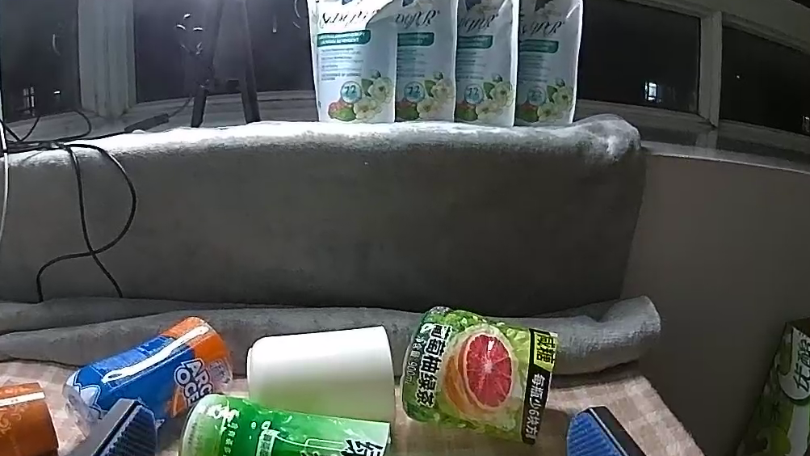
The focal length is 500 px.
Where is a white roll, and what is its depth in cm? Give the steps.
Position in the image: (321, 373)
Opposite edges: (249, 386), (393, 373)
Size in the image = sqrt((393 - 249)**2 + (386 - 373)**2) = 145 px
Real size ~ 9.4 cm
Depth = focal length * real size / size in the image = 500 * 9.4 / 145 = 32.4 cm
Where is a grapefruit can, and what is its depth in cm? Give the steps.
Position in the image: (478, 373)
Opposite edges: (466, 427), (489, 318)
Size in the image = sqrt((489 - 466)**2 + (427 - 318)**2) = 111 px
Real size ~ 7.3 cm
Depth = focal length * real size / size in the image = 500 * 7.3 / 111 = 32.9 cm
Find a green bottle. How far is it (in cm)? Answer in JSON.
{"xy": [241, 449], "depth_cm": 25.3}
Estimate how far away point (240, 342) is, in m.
0.401
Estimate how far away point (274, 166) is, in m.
0.400
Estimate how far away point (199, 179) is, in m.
0.403
